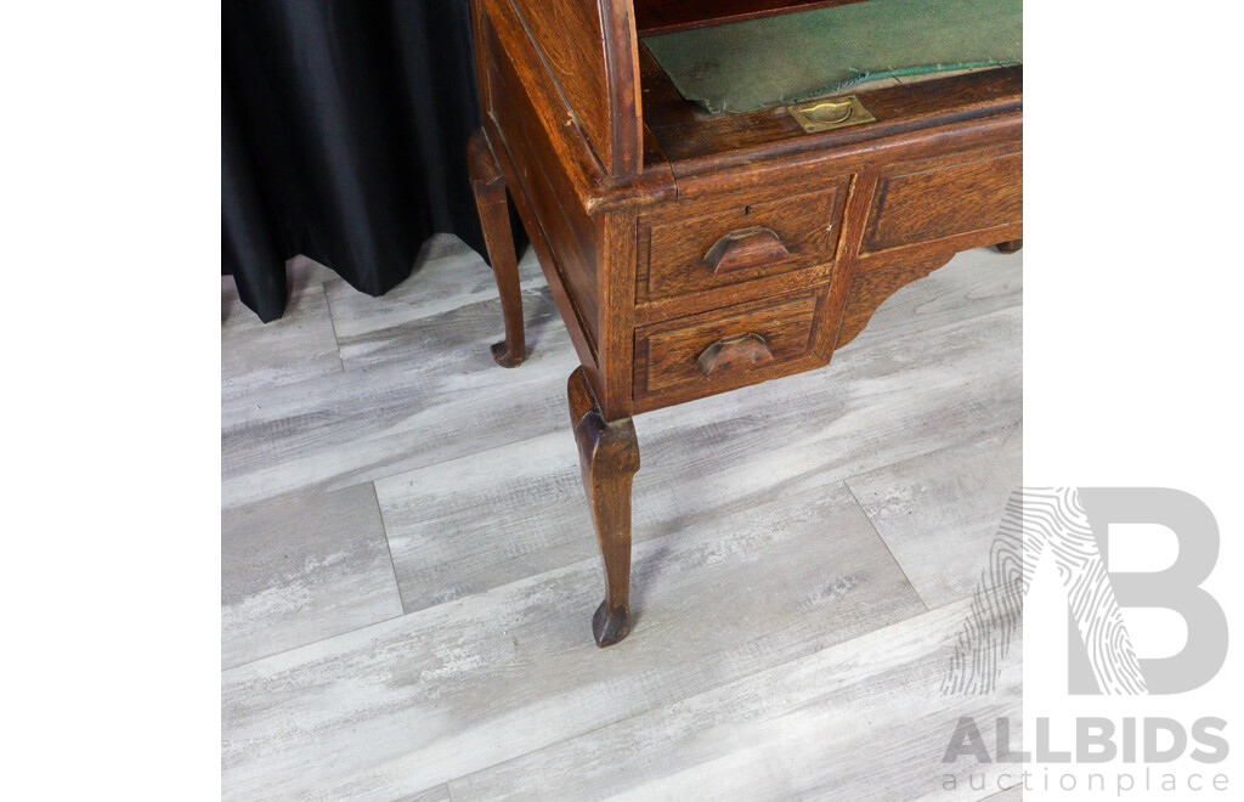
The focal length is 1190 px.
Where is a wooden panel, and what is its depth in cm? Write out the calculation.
Location: (549, 197)
Endpoints: (486, 24), (593, 359)
Span in the image = sqrt((593 - 486)^2 + (359 - 24)^2) = 352 px
Physical span: about 46.3 cm
Depth = focal length * physical span / span in the image = 1190 * 46.3 / 352 = 156.5 cm
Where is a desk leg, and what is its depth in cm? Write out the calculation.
Location: (608, 500)
Endpoints: (582, 368), (620, 639)
Span in the image = sqrt((620 - 582)^2 + (639 - 368)^2) = 274 px
Physical span: about 36.8 cm
Depth = focal length * physical span / span in the image = 1190 * 36.8 / 274 = 159.8 cm
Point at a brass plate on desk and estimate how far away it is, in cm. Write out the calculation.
Location: (830, 113)
Endpoints: (790, 114), (875, 117)
Span in the image = sqrt((875 - 790)^2 + (117 - 114)^2) = 85 px
Physical span: about 9.7 cm
Depth = focal length * physical span / span in the image = 1190 * 9.7 / 85 = 135.8 cm
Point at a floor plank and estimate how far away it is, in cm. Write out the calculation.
Location: (550, 654)
Endpoints: (226, 754), (888, 554)
Span in the image = sqrt((888 - 226)^2 + (754 - 554)^2) = 692 px
Physical span: about 108.9 cm
Depth = focal length * physical span / span in the image = 1190 * 108.9 / 692 = 187.3 cm
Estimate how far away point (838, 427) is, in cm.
220.0
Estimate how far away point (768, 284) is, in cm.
145.9
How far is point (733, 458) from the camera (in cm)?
214.0
